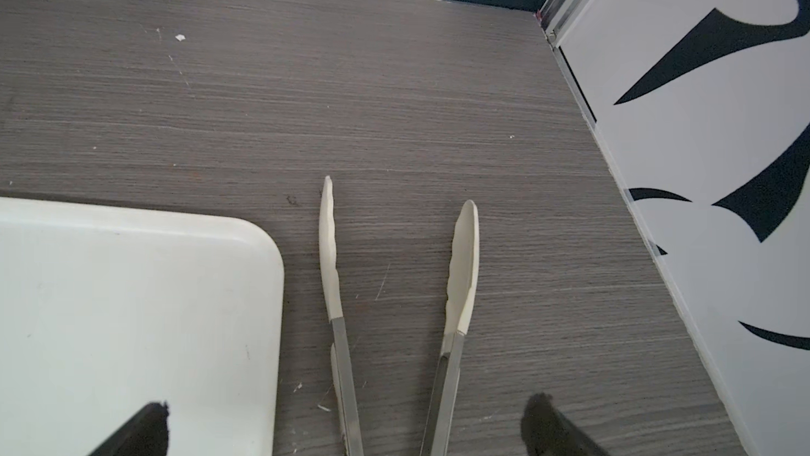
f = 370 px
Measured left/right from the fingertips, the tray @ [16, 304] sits 17.9 cm left.
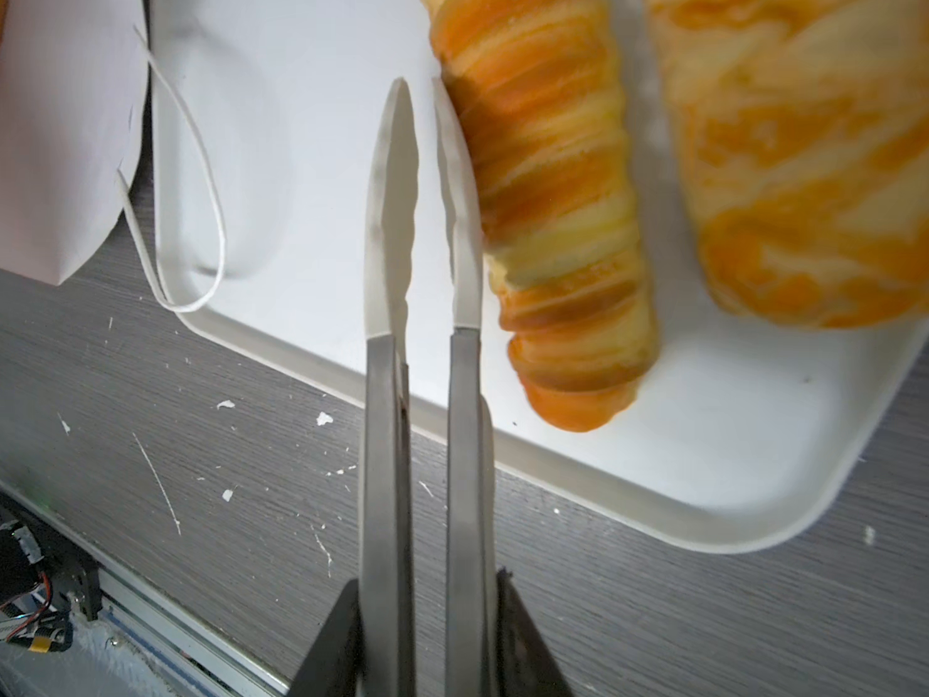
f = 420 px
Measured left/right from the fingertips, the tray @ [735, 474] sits 10.7 cm right.
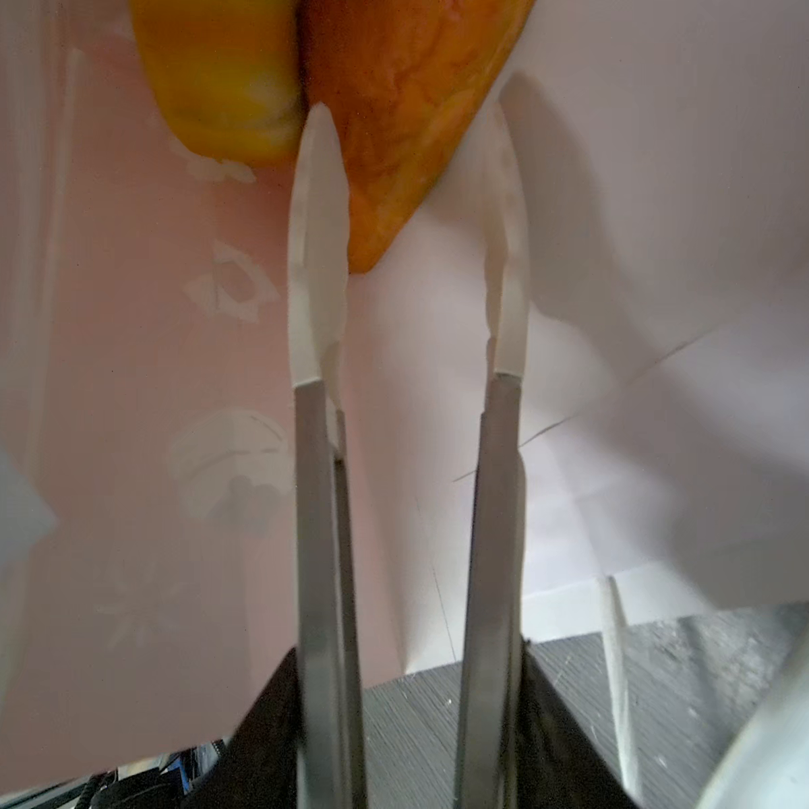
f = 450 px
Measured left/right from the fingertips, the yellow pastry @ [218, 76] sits 5.4 cm left.
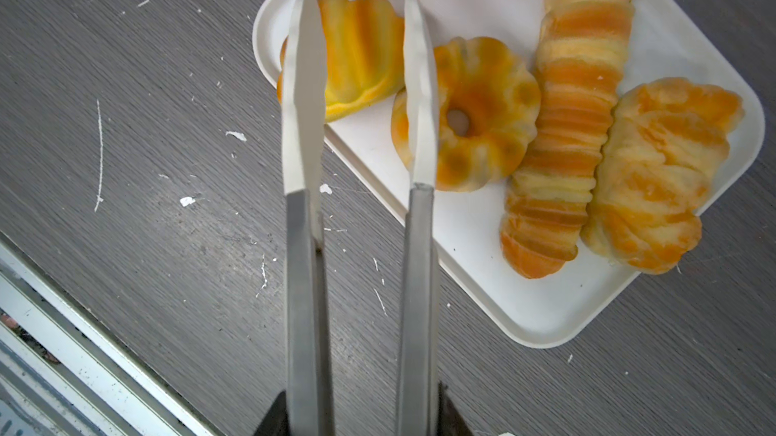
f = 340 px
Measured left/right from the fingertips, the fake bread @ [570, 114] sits 13.0 cm right.
